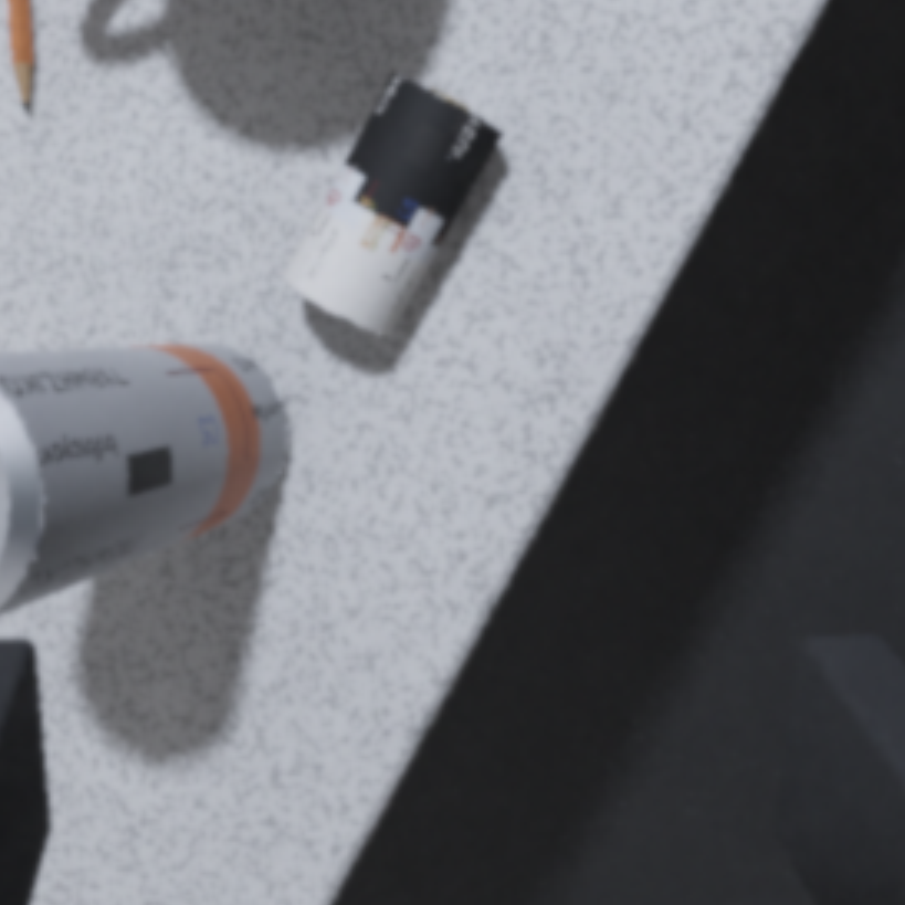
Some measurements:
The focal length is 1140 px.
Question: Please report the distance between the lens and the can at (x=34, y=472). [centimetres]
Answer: Approximately 20.7 centimeters

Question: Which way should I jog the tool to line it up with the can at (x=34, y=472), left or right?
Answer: Left

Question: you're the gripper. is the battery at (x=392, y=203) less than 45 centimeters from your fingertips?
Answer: Yep

